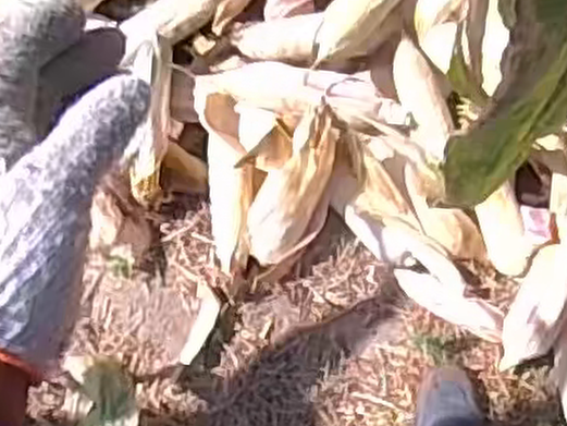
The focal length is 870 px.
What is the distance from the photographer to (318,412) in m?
1.238

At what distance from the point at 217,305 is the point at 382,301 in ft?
0.792

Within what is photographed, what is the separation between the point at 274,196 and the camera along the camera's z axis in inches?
48.59

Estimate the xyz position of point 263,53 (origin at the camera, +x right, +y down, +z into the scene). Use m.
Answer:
(-0.027, -0.226, 1.253)

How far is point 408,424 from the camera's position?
121.3 cm

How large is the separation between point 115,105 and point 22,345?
0.100 metres

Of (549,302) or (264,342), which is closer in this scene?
(549,302)

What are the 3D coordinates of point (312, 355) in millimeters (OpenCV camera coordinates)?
(42, 206, 1247)

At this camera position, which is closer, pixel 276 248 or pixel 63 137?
pixel 63 137

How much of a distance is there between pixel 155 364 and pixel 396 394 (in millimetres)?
359

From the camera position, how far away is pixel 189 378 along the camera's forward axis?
127.4 cm

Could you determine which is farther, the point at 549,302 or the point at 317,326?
the point at 317,326

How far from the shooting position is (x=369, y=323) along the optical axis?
4.091 feet

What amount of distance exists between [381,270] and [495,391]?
0.780 feet

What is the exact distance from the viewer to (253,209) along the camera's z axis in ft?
4.136

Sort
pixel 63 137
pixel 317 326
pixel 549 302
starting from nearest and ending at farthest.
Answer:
pixel 63 137 < pixel 549 302 < pixel 317 326

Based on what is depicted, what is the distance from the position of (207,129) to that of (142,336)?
0.320 meters

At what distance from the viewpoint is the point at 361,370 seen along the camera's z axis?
1238mm

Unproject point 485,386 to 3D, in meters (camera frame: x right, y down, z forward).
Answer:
(0.286, 0.244, 1.203)

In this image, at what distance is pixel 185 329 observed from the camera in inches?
50.49

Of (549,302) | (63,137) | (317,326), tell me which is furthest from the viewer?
(317,326)

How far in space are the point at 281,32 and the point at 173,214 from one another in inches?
12.29

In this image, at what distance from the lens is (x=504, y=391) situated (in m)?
1.199
